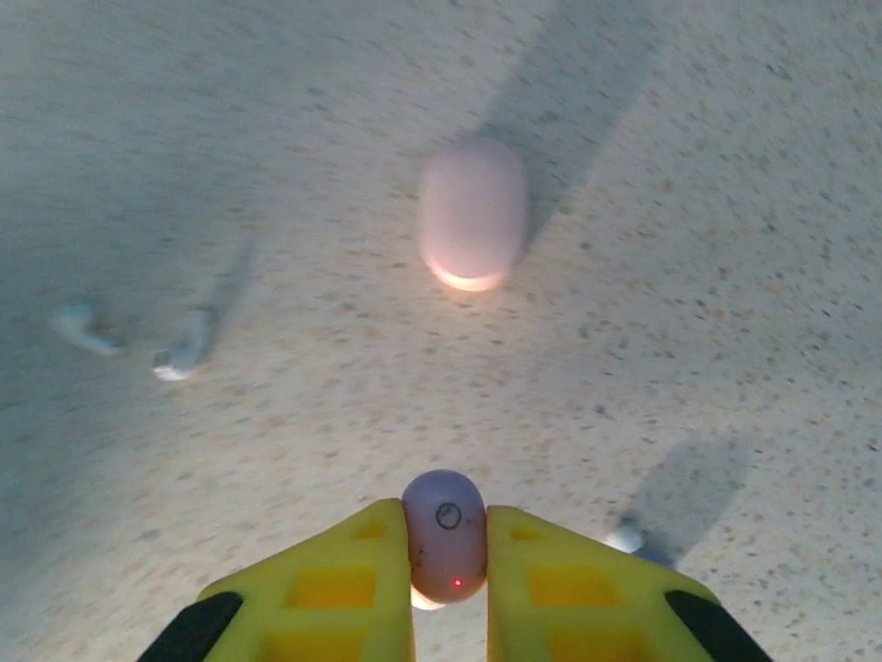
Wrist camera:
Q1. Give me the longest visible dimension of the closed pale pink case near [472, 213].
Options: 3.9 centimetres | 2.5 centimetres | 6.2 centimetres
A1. 6.2 centimetres

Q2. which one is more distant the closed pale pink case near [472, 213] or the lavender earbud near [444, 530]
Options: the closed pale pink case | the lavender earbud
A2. the closed pale pink case

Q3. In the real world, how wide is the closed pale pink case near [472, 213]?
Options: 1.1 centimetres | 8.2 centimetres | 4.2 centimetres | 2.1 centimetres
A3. 4.2 centimetres

